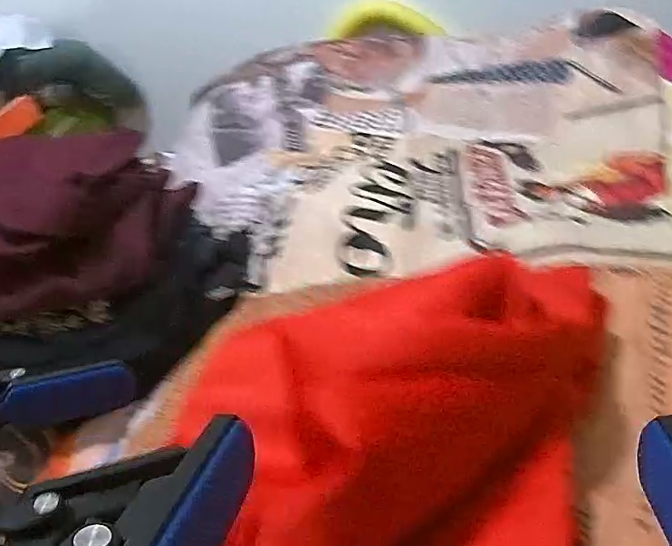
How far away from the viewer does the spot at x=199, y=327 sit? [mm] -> 523 mm
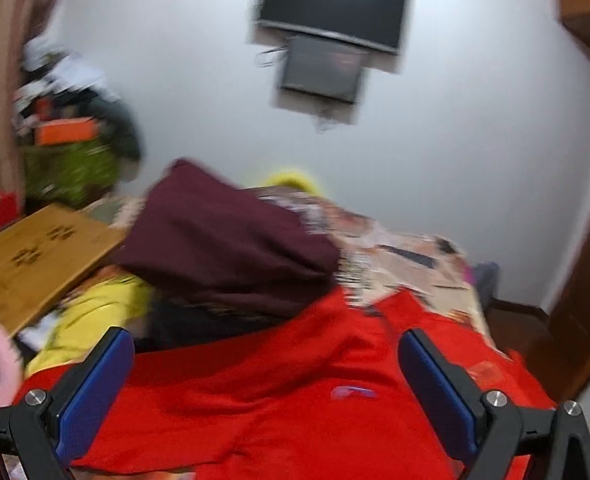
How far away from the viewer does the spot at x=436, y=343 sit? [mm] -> 464 mm
